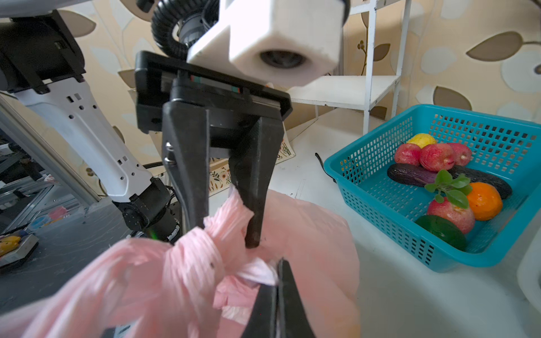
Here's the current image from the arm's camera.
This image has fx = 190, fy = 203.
The spot at [459, 188] — depth? Report lengths in mm. 322 mm
How far is the spot at [413, 210] from where the picture was taken? Report lengths in mm. 381 mm
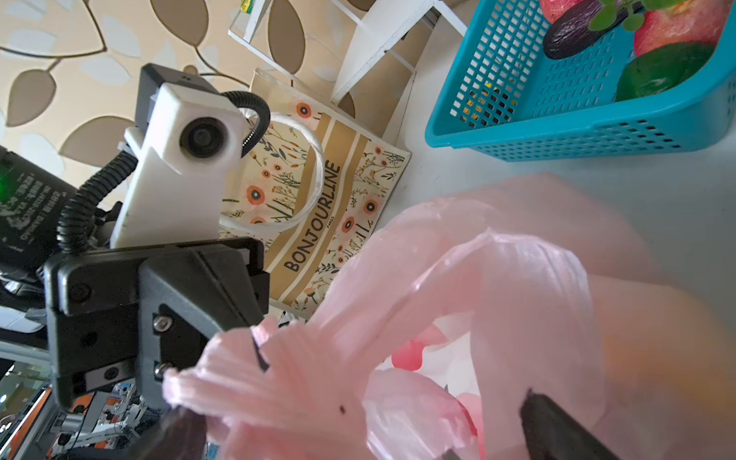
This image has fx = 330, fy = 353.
The spot at [627, 156] — depth? Report lengths in mm. 292 mm
How far is the spot at [300, 137] from where the picture was taken? Report lengths in mm. 562 mm
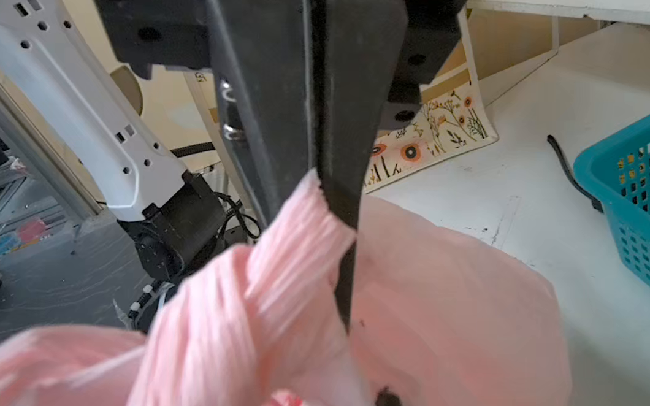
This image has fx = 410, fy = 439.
The spot at [46, 279] — depth? Report lengths in mm. 683 mm
How far is the spot at [126, 225] from where the picture was taken? Report lengths in mm. 411 mm
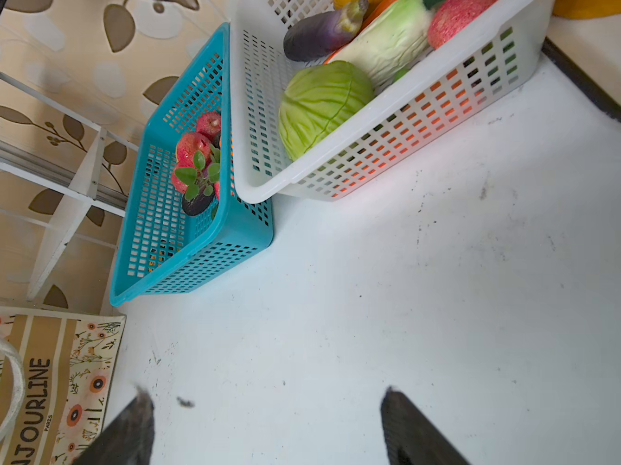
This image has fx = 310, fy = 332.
The spot at [239, 47] — depth? Report lengths in mm. 389 mm
How far is the spot at [579, 80] from where the picture was taken? Report lengths in mm. 223 mm
